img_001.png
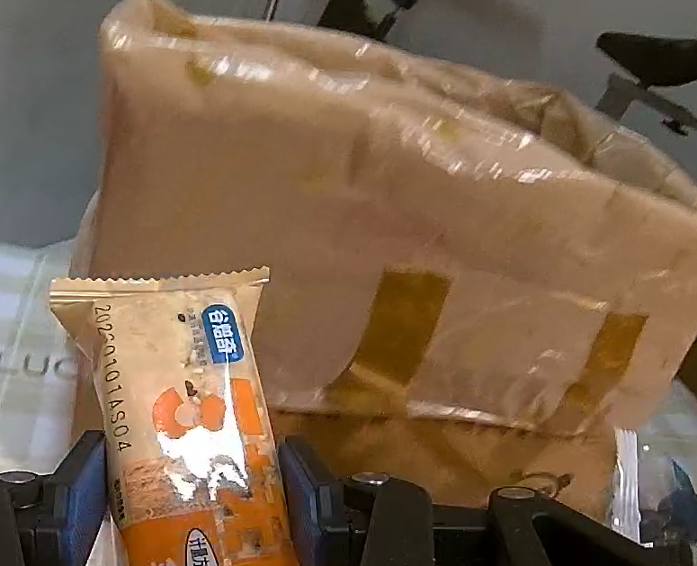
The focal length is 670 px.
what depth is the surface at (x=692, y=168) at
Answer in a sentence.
I'd estimate 127.8 cm.
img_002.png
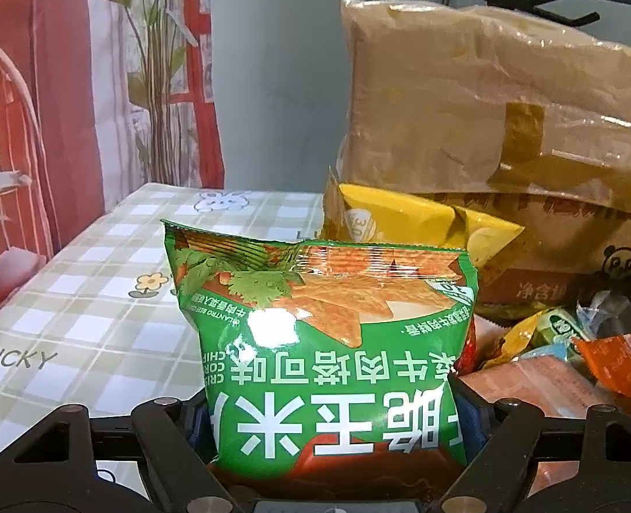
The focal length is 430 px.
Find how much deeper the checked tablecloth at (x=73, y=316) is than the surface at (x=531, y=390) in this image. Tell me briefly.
About 12.7 cm.
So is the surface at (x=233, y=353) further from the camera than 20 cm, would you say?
Nope.
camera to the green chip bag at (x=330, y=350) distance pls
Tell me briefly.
Depth: 10.9 cm.
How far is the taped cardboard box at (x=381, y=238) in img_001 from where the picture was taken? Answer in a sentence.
The taped cardboard box at (x=381, y=238) in img_001 sits about 24.0 cm away.
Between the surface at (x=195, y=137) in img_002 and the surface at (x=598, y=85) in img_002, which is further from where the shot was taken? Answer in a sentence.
That would be the surface at (x=195, y=137) in img_002.
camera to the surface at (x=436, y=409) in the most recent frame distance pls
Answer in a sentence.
It's 10.5 cm away.
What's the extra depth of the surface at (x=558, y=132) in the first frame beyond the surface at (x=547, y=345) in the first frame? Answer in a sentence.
It's 14.9 cm farther away.
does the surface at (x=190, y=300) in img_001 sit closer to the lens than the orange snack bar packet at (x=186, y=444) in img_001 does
Nope.
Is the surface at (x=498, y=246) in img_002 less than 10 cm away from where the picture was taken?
Nope.
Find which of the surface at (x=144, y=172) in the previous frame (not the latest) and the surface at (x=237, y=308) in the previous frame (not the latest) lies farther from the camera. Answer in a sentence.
I think the surface at (x=144, y=172) in the previous frame (not the latest).
